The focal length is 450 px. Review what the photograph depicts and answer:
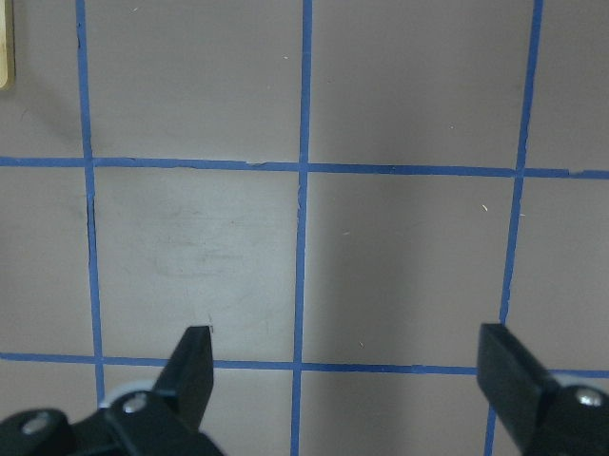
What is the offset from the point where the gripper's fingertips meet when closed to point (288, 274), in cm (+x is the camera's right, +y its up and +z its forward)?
(-3.8, -1.6, 35.1)

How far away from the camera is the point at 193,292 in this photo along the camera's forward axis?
0.514 m

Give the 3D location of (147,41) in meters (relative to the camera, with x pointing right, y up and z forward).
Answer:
(-0.173, 0.195, 0.468)

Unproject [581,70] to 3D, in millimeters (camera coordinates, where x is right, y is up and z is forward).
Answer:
(286, 165, 470)

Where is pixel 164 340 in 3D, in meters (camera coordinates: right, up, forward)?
(-0.175, -0.135, 0.525)

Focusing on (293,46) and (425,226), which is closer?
(293,46)

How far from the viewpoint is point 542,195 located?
493 mm

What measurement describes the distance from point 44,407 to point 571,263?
0.648 meters

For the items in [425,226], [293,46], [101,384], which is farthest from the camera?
[101,384]

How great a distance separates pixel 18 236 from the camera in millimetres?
505

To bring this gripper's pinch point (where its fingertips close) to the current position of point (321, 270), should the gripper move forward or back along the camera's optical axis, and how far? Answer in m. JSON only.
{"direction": "forward", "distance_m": 0.350}

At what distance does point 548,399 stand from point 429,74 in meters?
0.424

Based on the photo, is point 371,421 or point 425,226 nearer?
point 425,226

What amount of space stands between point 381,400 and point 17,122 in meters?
0.520

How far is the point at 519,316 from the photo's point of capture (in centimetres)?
51.7

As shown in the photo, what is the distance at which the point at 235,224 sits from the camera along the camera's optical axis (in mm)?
501

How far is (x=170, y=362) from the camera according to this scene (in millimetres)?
120

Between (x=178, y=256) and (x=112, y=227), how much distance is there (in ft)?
0.262

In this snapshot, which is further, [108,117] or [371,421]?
[371,421]

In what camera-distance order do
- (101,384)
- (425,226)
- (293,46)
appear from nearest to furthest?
(293,46)
(425,226)
(101,384)

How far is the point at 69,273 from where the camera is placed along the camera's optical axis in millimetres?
512

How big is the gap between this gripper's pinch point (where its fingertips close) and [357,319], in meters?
0.368

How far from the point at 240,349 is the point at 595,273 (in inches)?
16.50

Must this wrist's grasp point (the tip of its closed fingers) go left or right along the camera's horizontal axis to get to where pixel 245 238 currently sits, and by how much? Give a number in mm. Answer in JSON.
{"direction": "left", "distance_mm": 87}

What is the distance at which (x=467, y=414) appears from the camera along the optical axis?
1.766 ft

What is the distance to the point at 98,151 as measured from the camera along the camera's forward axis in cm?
48.8

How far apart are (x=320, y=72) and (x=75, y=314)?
39.4 cm
